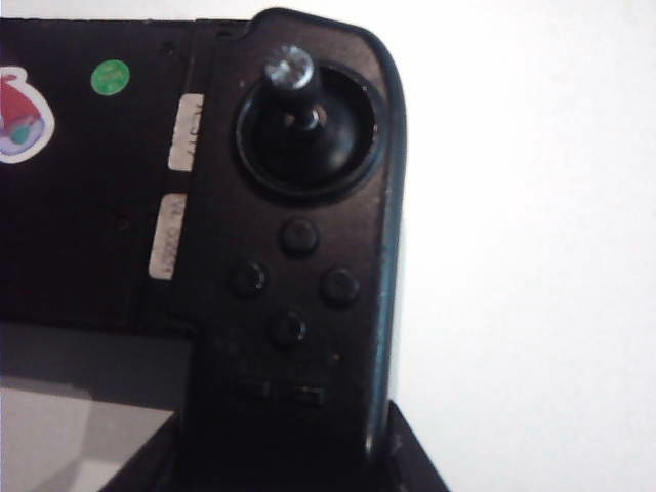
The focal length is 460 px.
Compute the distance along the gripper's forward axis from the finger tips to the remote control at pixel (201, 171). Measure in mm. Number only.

34

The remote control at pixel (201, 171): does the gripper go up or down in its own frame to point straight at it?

up

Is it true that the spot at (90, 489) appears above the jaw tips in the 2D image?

no

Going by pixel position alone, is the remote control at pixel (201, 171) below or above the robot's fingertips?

above

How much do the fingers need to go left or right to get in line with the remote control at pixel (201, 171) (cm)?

left: 2.1

